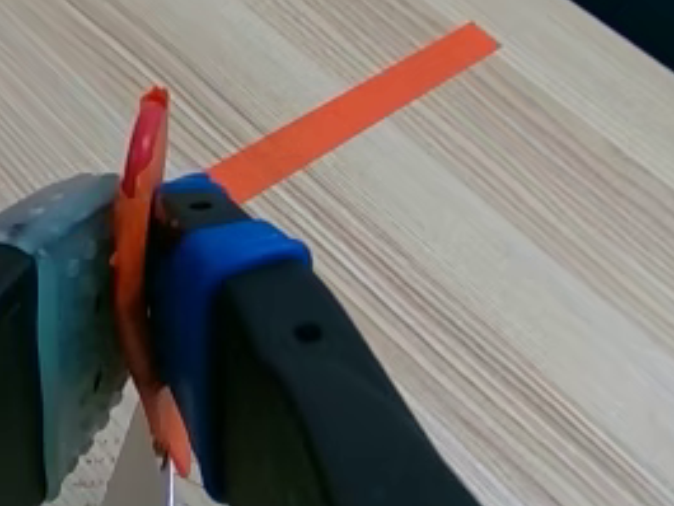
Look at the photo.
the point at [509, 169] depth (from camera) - 0.412 m
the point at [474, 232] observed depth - 0.386 m
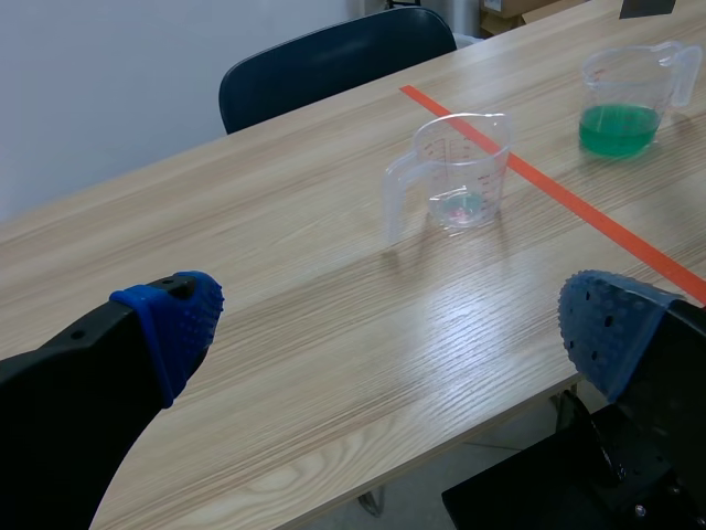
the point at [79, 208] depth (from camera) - 0.622 m
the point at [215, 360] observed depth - 0.382 m
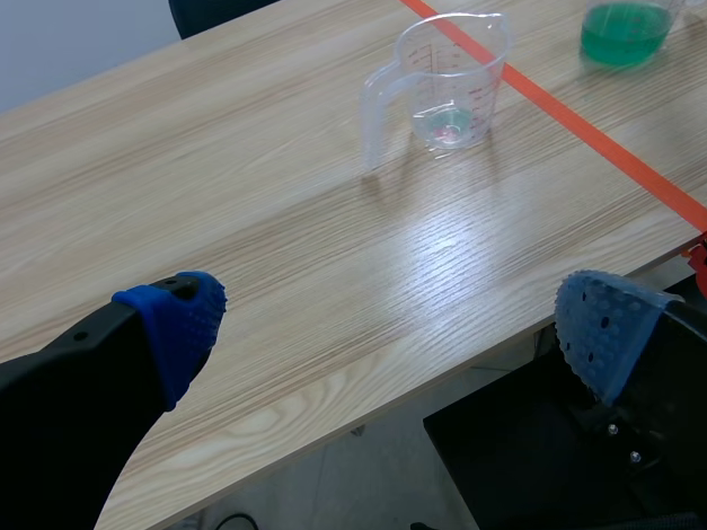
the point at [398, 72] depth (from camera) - 0.358 m
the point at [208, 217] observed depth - 0.414 m
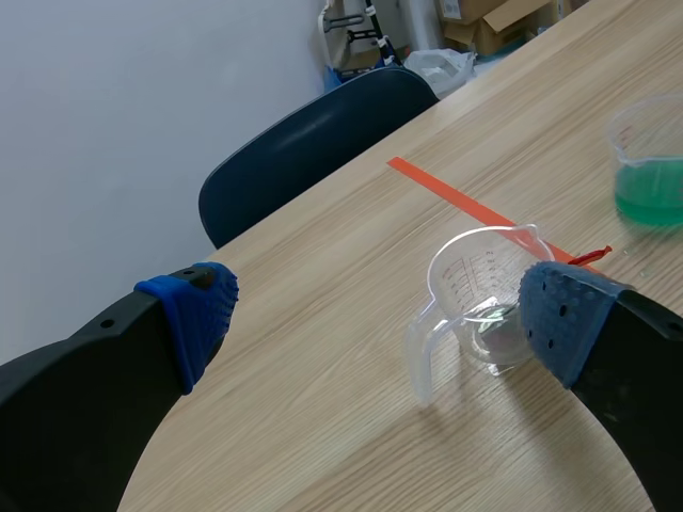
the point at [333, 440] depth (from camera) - 0.360 m
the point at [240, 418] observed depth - 0.412 m
